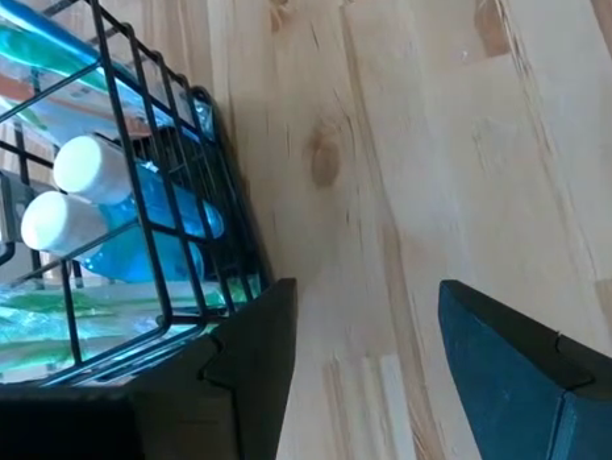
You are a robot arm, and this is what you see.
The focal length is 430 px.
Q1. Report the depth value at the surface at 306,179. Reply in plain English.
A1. Its depth is about 244 millimeters.

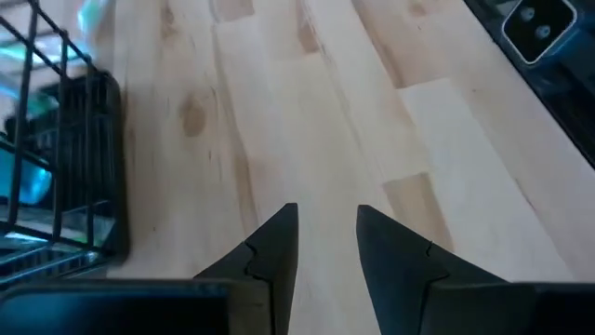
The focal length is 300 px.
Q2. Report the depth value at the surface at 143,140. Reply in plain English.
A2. Its depth is about 225 millimeters.

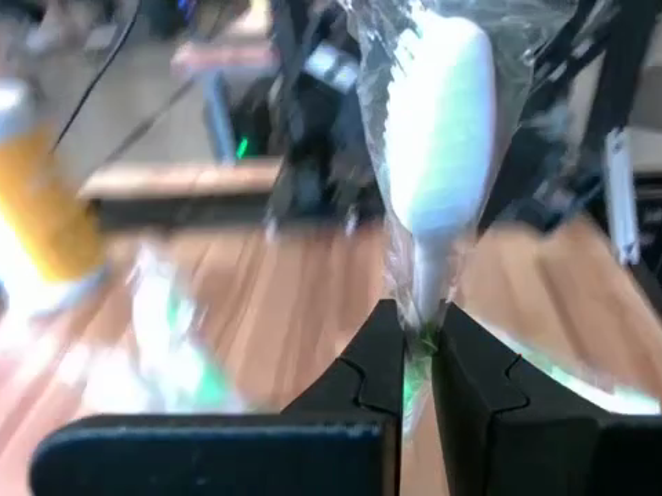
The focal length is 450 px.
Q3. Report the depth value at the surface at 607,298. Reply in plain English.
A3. Its depth is about 432 millimeters.

